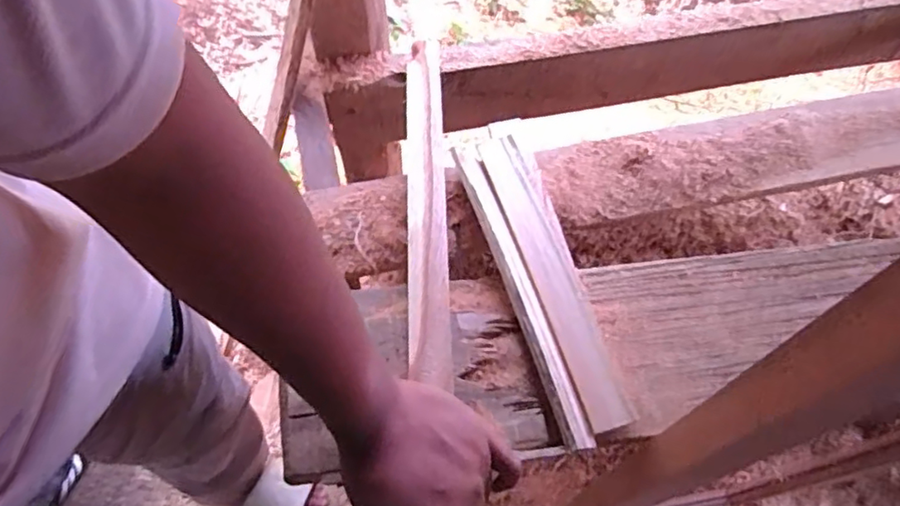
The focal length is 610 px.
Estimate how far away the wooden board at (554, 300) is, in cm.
55.3
